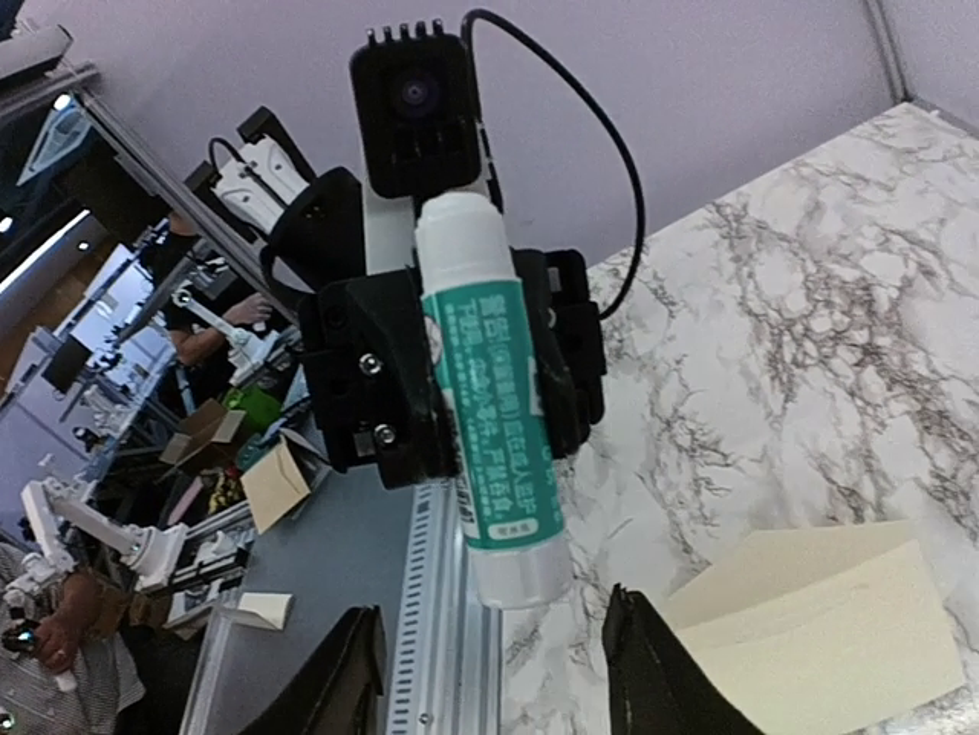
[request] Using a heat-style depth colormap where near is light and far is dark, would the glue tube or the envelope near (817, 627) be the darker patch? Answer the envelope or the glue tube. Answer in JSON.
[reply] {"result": "the envelope"}
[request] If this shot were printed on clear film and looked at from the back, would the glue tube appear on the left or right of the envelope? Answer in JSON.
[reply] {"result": "right"}
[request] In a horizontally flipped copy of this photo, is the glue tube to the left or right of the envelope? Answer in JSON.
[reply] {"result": "right"}
